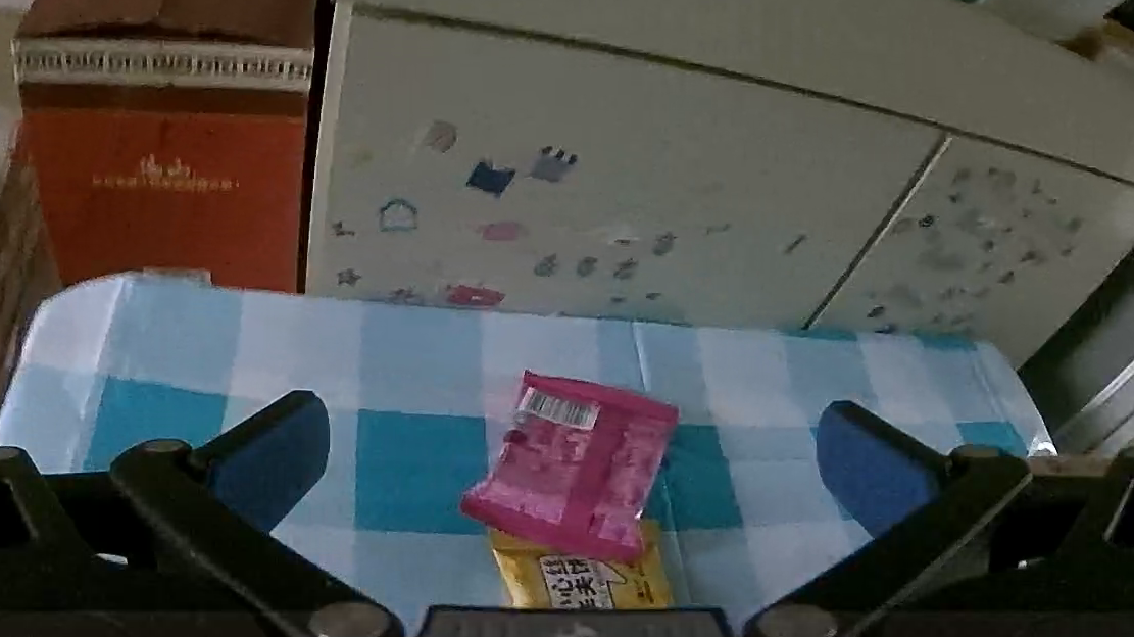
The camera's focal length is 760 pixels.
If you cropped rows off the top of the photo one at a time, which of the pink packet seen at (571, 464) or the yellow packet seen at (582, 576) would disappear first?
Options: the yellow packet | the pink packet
the pink packet
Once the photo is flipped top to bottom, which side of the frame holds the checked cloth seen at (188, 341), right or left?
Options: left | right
left
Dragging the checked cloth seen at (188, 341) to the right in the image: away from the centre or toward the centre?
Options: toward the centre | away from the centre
toward the centre
